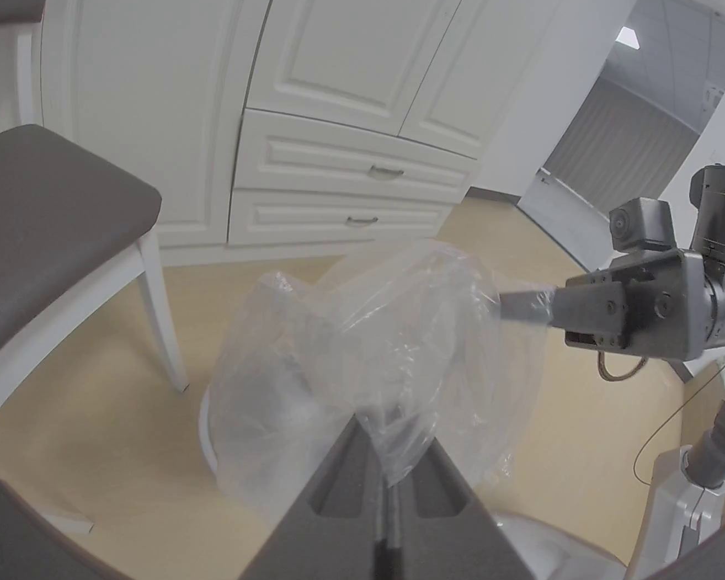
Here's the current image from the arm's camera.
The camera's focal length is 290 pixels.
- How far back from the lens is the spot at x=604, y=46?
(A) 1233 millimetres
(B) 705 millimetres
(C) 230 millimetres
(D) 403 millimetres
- (A)
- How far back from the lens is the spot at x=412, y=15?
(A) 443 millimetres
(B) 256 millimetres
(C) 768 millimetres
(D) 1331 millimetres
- (A)
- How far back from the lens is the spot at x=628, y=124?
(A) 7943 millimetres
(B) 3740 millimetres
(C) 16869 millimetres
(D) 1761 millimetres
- (B)
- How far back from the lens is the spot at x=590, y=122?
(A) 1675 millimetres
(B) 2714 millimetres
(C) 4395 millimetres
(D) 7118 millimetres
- (C)
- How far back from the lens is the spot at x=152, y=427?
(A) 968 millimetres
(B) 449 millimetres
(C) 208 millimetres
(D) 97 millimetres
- (B)
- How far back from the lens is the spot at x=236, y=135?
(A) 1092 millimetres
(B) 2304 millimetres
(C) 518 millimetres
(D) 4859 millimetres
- (C)
